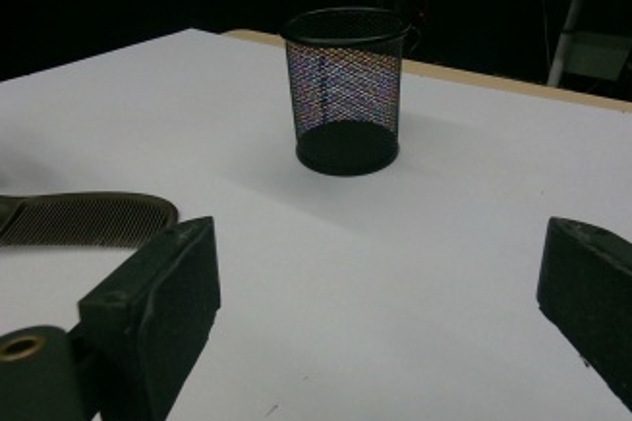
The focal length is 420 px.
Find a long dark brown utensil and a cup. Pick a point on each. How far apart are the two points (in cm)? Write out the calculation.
Long dark brown utensil: pixel (86, 219), depth ≈ 27.4 cm
Cup: pixel (344, 41), depth ≈ 25.1 cm
Offset across the image ≈ 20.1 cm
Depth offset = 27.4 − 25.1 = 2.3 cm
Total distance = √(offset across the image² + depth offset²) = √(20.1² + 2.3²) = 20.2 cm
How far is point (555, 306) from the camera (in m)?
0.09
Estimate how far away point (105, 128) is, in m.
0.39
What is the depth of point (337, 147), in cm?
30.1
